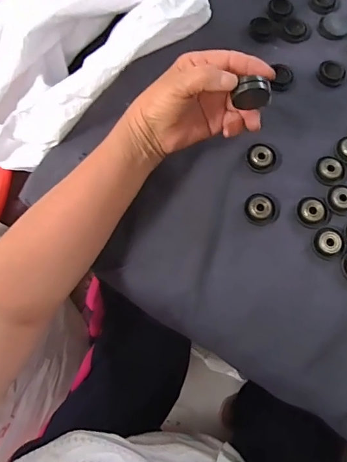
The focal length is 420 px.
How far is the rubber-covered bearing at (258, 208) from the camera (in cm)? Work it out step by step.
Edges: (244, 208), (276, 208)
Physical span: about 3.2 cm
Span in pixels = 276 - 244 = 32 px
Depth = focal length * physical span / span in pixels = 420 * 3.2 / 32 = 42.0 cm
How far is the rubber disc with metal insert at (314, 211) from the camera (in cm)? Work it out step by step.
Edges: (297, 212), (328, 212)
Physical span: about 3.1 cm
Span in pixels = 328 - 297 = 31 px
Depth = focal length * physical span / span in pixels = 420 * 3.1 / 31 = 42.0 cm
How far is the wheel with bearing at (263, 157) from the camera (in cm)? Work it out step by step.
Edges: (246, 157), (276, 157)
Physical span: about 3.2 cm
Span in pixels = 276 - 246 = 30 px
Depth = focal length * physical span / span in pixels = 420 * 3.2 / 30 = 44.8 cm
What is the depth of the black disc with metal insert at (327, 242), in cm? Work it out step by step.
Edges: (313, 242), (344, 242)
Physical span: about 3.1 cm
Span in pixels = 344 - 313 = 31 px
Depth = focal length * physical span / span in pixels = 420 * 3.1 / 31 = 42.0 cm
